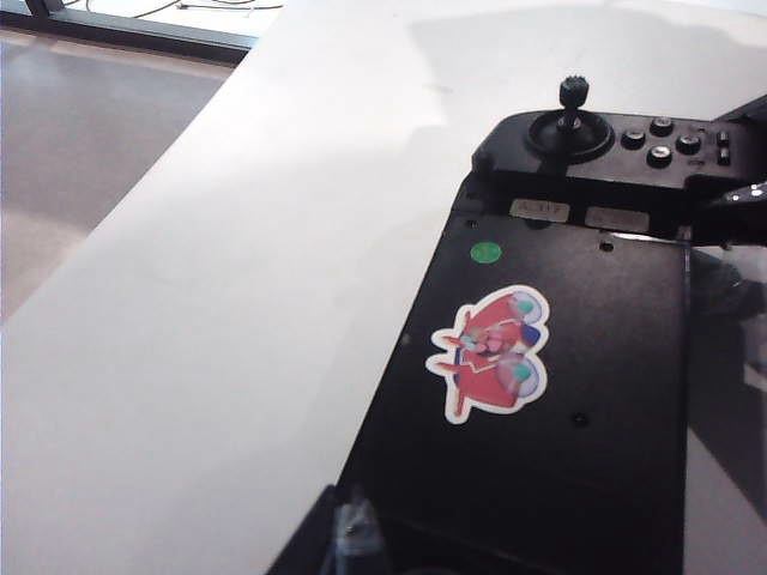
What lateral offset separates the cartoon sticker at (491, 368) from the gripper's fingertips in metres? Count right as positive. 0.036
How far from the camera would you say the cartoon sticker at (491, 368) is in metres? 0.153
